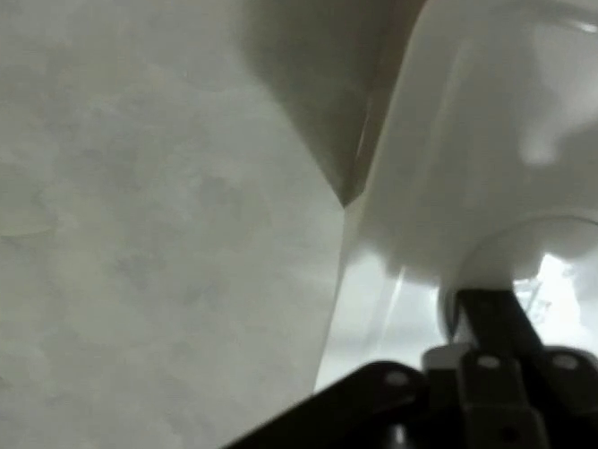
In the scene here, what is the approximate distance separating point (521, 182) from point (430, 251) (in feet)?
0.091

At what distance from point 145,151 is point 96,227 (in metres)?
0.054

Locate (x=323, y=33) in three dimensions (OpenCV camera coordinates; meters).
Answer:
(0.012, -0.084, 0.296)

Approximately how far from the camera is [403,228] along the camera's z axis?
0.159m

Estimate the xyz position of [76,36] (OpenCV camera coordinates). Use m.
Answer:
(-0.098, -0.083, 0.312)

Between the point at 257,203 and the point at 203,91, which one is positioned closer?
the point at 203,91

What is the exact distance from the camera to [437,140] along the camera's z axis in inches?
5.79

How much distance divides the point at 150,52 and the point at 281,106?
62mm

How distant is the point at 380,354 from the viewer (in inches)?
6.99

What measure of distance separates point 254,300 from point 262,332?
0.074 feet

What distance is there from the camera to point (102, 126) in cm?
33.1

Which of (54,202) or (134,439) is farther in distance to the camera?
(134,439)

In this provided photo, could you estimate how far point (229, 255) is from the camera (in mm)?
357

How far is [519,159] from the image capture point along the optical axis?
0.146 metres

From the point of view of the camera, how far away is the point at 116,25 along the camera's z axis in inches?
12.10

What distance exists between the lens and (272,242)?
35.0cm

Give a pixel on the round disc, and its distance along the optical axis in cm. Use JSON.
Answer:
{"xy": [597, 280], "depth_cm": 15.9}

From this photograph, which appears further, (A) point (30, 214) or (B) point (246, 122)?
(A) point (30, 214)
